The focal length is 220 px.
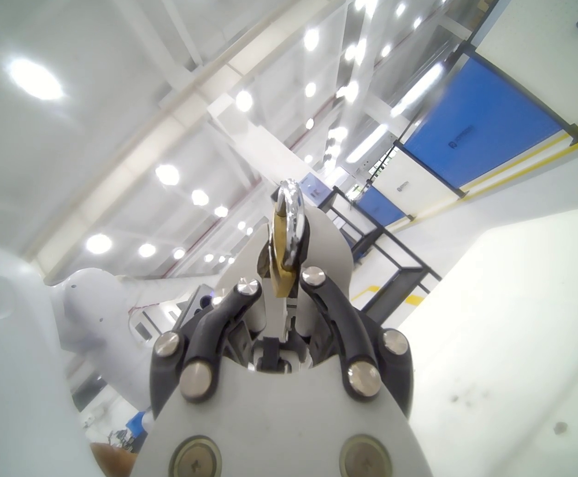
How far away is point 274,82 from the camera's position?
3120 millimetres

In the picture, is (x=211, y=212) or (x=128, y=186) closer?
(x=128, y=186)

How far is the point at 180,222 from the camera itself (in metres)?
4.15

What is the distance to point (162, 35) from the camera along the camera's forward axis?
197.8 cm

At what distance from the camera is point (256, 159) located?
2.73 m

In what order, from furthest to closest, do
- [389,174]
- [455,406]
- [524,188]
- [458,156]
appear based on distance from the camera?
[389,174], [458,156], [524,188], [455,406]

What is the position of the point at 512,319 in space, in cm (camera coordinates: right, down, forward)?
(34.2, 12.5, 32.2)

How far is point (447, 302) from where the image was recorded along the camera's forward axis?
0.50 metres

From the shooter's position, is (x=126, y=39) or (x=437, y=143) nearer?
(x=126, y=39)

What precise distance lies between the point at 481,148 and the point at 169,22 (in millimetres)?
3342

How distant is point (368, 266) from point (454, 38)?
4903mm

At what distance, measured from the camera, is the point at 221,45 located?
7.938 feet

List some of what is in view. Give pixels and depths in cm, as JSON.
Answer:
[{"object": "adjacent white panel", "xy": [411, 179], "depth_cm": 318.6}, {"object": "large blue panel", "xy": [480, 128], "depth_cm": 196.2}]

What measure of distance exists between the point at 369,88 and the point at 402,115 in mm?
902

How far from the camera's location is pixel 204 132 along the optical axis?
301.7 cm

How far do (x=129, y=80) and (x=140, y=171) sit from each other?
35.85 inches

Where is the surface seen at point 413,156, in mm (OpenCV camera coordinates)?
(1619, -1061, 2806)

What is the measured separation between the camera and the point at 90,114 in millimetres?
2045
